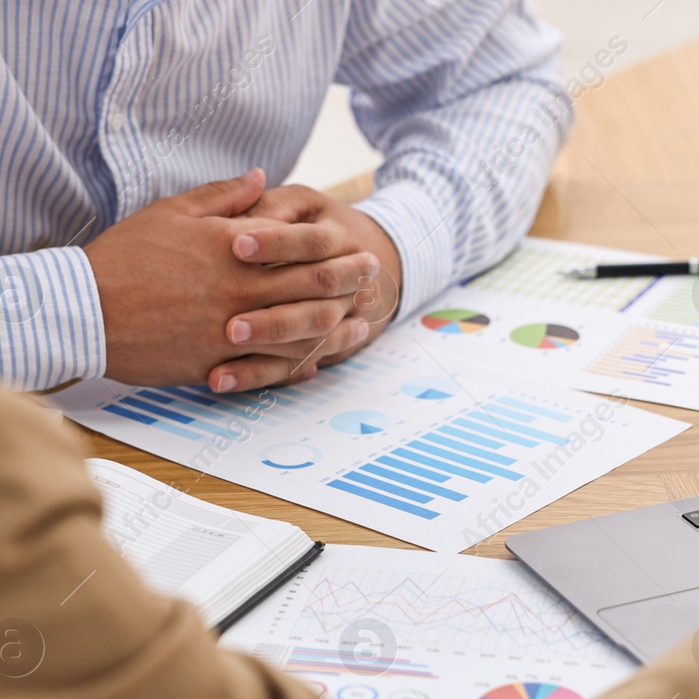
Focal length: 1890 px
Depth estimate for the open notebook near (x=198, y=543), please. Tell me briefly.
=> Somewhere near 36.2 inches.
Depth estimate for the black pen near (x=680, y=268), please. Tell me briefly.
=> Somewhere near 48.0 inches.
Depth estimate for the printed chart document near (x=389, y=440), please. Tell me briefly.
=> Somewhere near 40.5 inches.
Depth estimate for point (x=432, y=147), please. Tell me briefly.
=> Somewhere near 50.4 inches.
